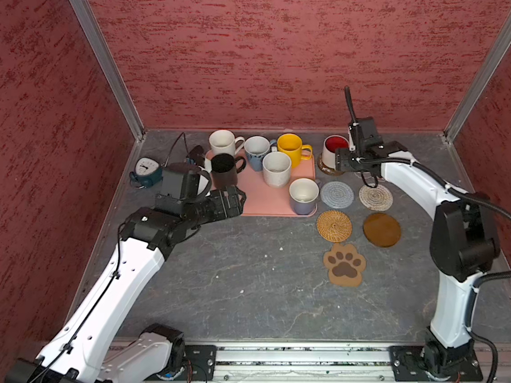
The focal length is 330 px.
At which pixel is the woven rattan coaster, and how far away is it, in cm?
(333, 226), 98.6 cm
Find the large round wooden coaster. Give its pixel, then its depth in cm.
(381, 229), 98.9 cm
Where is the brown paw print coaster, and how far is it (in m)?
(345, 265), 0.908 m
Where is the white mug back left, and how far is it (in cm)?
(222, 140), 110.6 cm
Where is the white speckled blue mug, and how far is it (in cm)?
(255, 146), 108.1 cm
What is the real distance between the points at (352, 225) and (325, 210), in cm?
9.2
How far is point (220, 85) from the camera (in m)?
1.107
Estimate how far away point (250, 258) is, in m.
0.927
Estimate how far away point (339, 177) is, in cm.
110.7
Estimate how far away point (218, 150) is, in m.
1.085
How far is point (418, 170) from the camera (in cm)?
62.8
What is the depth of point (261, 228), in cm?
99.1
